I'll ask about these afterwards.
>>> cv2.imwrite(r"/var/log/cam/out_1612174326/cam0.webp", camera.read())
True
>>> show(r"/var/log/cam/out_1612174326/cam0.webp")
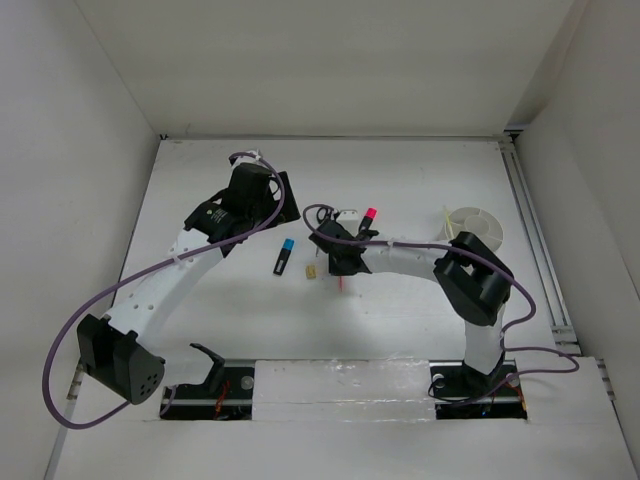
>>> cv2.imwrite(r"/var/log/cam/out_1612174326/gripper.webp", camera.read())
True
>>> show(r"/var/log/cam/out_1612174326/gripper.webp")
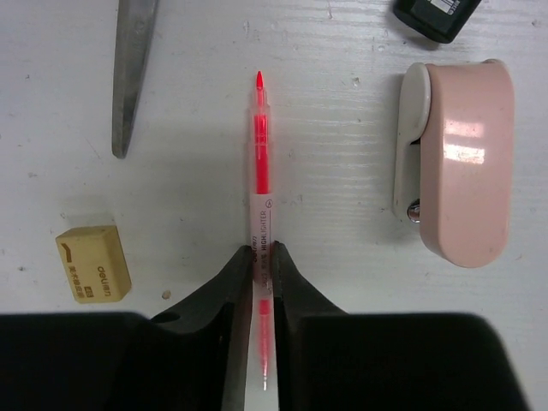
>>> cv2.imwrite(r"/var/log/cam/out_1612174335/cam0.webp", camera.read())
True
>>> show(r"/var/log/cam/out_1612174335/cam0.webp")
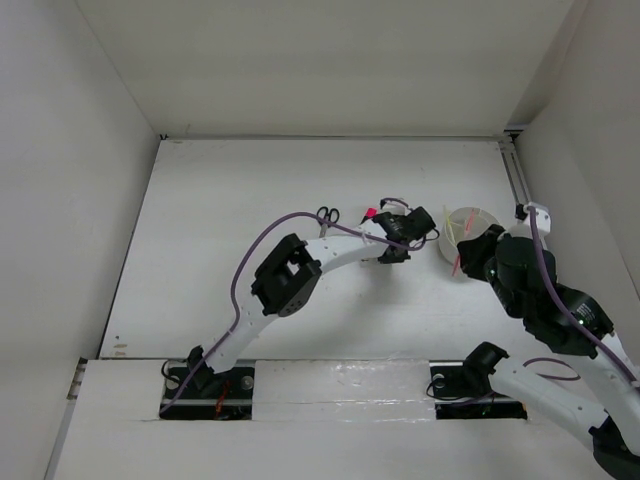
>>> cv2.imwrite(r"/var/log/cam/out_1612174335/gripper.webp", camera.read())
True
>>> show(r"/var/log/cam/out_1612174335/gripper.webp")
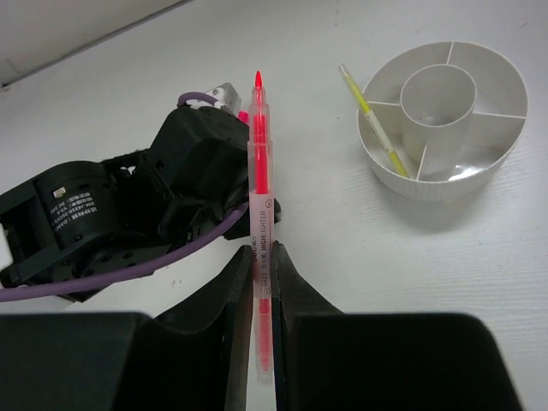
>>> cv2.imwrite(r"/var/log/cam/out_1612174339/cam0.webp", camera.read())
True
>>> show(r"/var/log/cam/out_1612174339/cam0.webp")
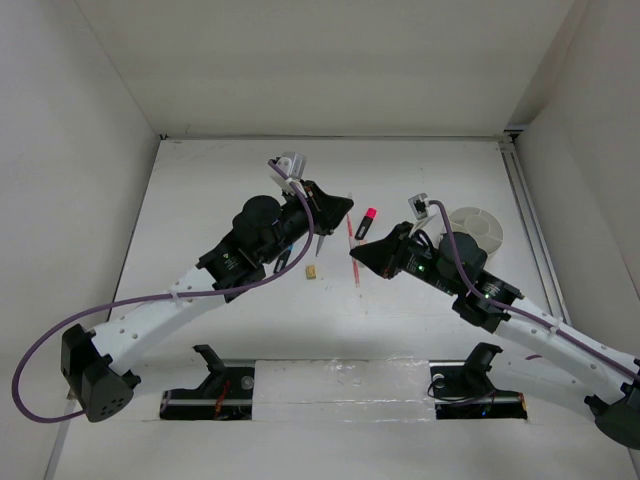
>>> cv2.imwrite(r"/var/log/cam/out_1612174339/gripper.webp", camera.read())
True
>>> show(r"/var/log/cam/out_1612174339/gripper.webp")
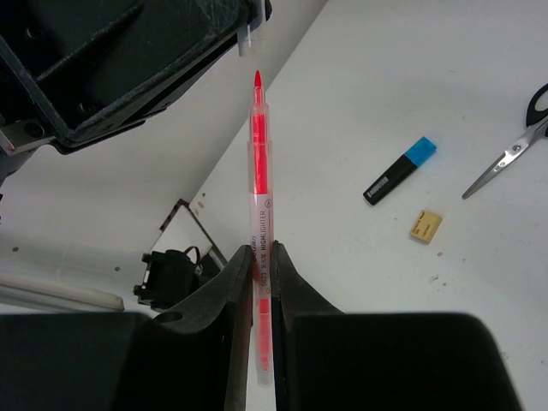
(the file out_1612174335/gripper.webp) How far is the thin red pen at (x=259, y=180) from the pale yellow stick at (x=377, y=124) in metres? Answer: 0.250 meters
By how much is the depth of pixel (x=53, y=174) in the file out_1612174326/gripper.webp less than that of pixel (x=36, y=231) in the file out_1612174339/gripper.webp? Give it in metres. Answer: 0.547 meters
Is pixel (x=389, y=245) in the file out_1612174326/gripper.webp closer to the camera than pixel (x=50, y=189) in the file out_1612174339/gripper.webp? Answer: yes
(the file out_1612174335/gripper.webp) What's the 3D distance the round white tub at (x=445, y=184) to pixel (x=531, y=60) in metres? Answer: 0.221 meters
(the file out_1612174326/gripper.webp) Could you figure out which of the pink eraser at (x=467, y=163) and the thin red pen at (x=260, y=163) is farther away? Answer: the thin red pen
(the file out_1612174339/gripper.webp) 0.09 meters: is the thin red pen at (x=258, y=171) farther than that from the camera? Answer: yes
